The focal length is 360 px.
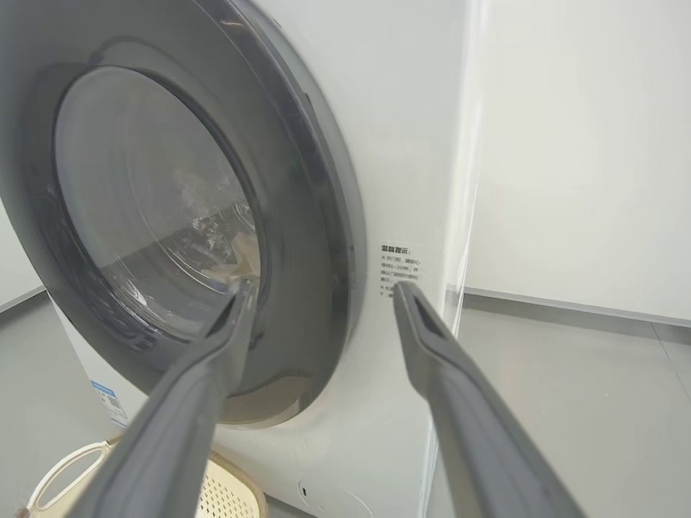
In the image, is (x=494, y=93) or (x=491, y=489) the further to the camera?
(x=494, y=93)

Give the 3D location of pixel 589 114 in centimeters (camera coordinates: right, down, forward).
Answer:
(43.9, -26.0, 67.1)

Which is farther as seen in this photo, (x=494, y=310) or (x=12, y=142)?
(x=494, y=310)

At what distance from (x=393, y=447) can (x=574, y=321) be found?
0.75m

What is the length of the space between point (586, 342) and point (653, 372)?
125mm

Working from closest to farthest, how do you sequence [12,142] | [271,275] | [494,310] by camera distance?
[271,275] → [12,142] → [494,310]

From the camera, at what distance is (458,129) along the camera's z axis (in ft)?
0.68

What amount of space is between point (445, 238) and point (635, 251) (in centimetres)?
72.7

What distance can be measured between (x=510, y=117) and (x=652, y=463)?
0.62 meters

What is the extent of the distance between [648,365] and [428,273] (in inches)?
30.98

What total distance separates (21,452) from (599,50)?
3.992ft

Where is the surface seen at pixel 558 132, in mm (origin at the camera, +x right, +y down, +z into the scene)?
(398, -238, 698)

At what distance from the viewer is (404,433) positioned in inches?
12.97

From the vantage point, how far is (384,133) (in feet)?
0.72

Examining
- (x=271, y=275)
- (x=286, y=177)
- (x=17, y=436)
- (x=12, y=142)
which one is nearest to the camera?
(x=286, y=177)

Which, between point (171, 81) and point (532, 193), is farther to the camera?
point (532, 193)

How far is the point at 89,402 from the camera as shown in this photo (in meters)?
0.66

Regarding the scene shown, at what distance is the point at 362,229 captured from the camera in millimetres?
246

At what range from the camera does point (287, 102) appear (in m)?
0.20

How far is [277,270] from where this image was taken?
0.858 ft

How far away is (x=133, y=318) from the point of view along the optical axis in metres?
0.40

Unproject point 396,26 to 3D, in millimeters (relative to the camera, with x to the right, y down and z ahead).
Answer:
(28, -126, 194)

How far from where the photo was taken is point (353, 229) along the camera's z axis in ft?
0.77
